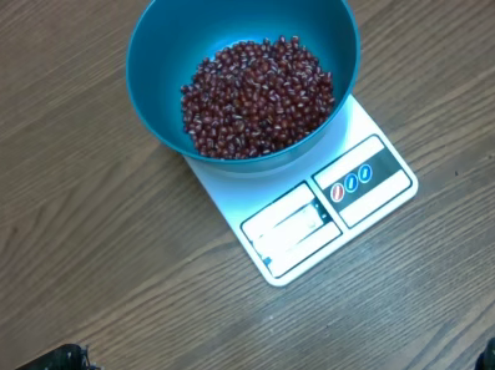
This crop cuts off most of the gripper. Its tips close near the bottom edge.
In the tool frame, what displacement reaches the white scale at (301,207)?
0.012 m to the right; 0.065 m down; 0.243 m forward.
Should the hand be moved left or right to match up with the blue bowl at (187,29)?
Left.
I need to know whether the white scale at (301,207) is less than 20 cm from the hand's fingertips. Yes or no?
No.
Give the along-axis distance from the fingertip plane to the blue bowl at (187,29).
0.301 m.
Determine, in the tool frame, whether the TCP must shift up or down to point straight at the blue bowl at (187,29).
Up.
